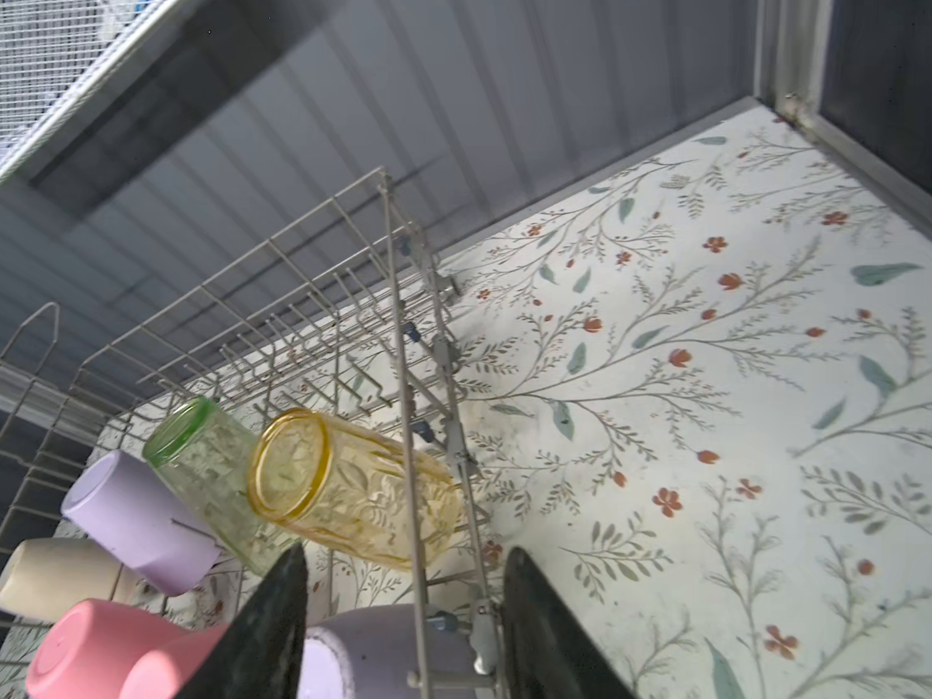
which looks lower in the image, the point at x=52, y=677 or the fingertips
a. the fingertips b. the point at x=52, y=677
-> b
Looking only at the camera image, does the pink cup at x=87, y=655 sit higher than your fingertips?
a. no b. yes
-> a
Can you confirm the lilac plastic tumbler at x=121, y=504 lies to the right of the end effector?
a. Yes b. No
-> b
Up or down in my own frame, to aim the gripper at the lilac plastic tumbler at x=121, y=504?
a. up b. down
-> b
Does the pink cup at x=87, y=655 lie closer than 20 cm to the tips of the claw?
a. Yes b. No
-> b
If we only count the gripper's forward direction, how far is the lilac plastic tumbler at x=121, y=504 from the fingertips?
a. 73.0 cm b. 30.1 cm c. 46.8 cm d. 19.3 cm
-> d
